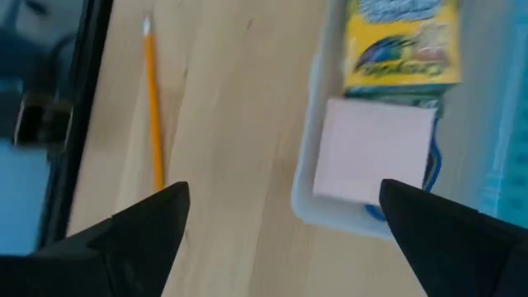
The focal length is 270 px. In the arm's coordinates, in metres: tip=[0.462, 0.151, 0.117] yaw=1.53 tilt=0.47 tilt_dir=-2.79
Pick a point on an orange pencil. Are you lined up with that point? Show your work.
Orange pencil: at (147, 24)
Where the gripper would land: (301, 182)
Offset right in the image: about -0.145 m
Offset up in the image: about 0.148 m
Image right, in the arm's axes = (cos(yaw), sin(yaw)) = (cos(1.53), sin(1.53)) = (0.041, 0.999)
Image up, in the arm's axes = (-sin(yaw), cos(yaw)) = (-0.999, 0.041)
Move = offset right * image right + offset up * image up = -0.145 * (0.041, 0.999) + 0.148 * (-0.999, 0.041) = (-0.154, -0.139) m
New position = tip + move = (0.462, 0.151) + (-0.154, -0.139) = (0.308, 0.012) m
Distance to move = sqrt((-0.154)^2 + (-0.139)^2) = 0.207 m
Lined up (within 0.02 m)? 0.207 >= 0.02, so no
